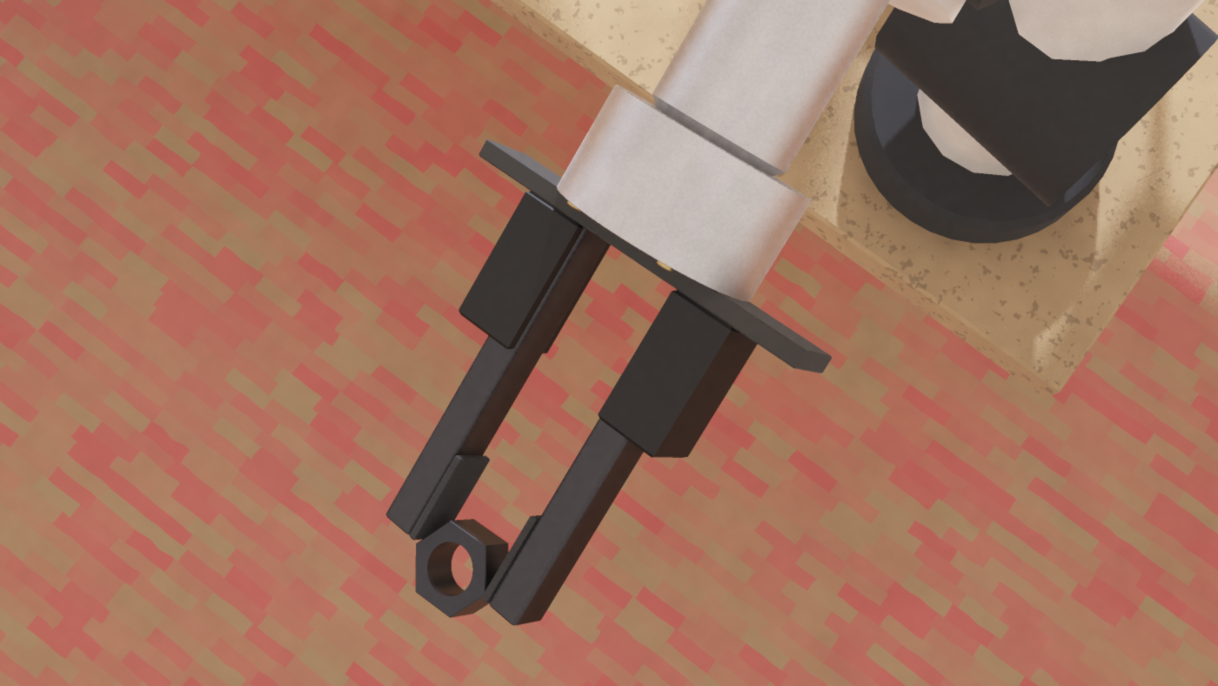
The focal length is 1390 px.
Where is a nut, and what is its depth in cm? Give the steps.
Location: (438, 566)
Endpoints: (431, 603), (484, 527)
Size in pixels = sqrt((484 - 431)**2 + (603 - 527)**2) = 93 px
Actual size ~ 2.8 cm
Distance = focal length * actual size / size in pixels = 1390 * 2.8 / 93 = 41.8 cm
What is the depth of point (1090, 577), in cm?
149.6
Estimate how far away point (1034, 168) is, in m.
0.641
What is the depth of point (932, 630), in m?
1.486
